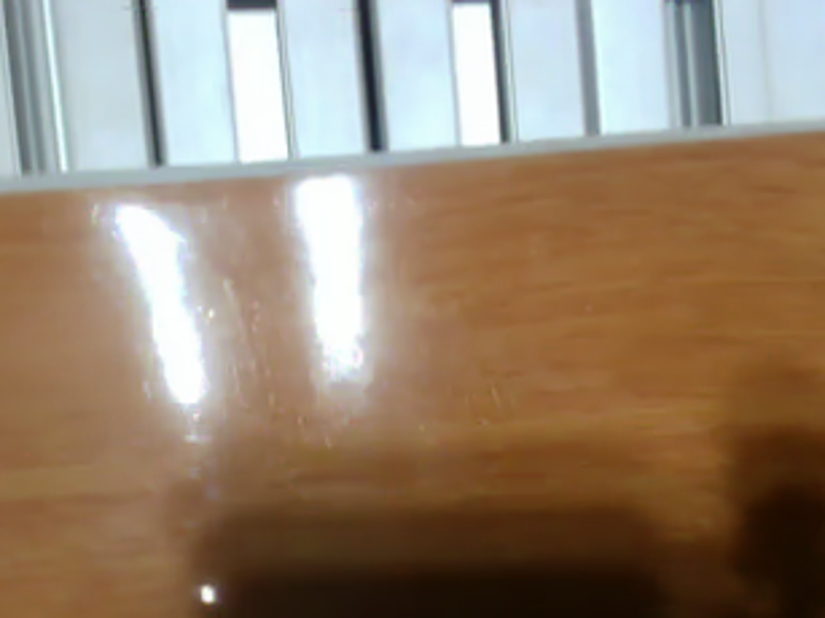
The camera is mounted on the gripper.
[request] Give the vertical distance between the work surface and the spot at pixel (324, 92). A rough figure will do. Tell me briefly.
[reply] Its height is 0 cm.
